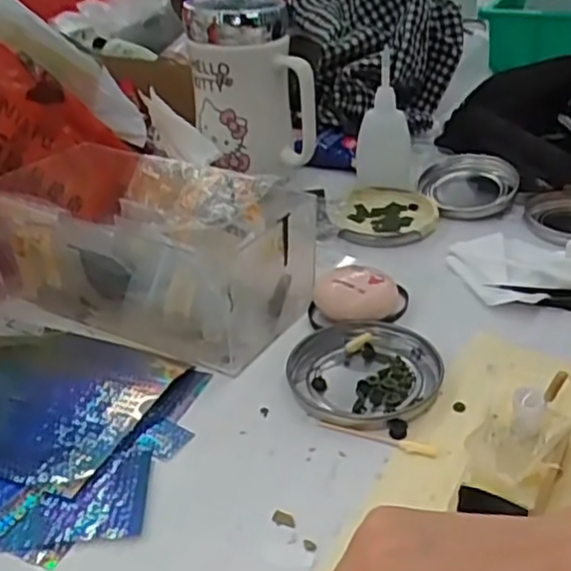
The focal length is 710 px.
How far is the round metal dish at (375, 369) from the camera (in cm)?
37.3
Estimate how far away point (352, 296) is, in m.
0.41
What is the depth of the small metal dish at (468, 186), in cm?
56.5
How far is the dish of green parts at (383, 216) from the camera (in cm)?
52.9
